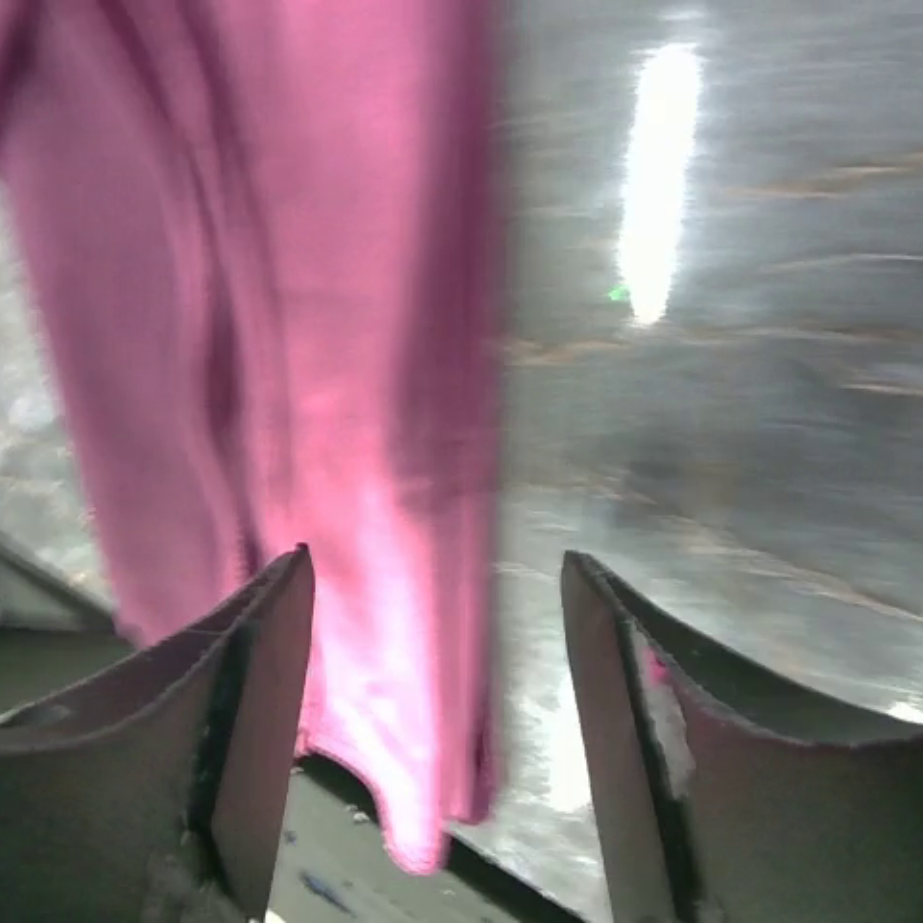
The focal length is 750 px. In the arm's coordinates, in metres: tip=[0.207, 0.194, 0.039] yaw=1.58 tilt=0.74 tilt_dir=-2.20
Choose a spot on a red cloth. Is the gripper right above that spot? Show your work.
Red cloth: at (247, 181)
Going straight down, the gripper lands at: (512, 510)
Offset right in the picture ≈ -0.071 m
Offset up in the picture ≈ 0.068 m
Picture right, in the arm's axes = (cos(yaw), sin(yaw)) = (cos(1.58), sin(1.58)) = (-0.009, 1.000)
Picture up, in the arm's axes = (-sin(yaw), cos(yaw)) = (-1.000, -0.009)
Move = offset right * picture right + offset up * picture up = -0.071 * (-0.009, 1.000) + 0.068 * (-1.000, -0.009) = (-0.067, -0.072) m
Target = tip + move = (0.207, 0.194) + (-0.067, -0.072) = (0.140, 0.122) m
Distance to move = sqrt((-0.067)^2 + (-0.072)^2) = 0.098 m
Lined up (within 0.02 m)? 0.098 >= 0.02, so no
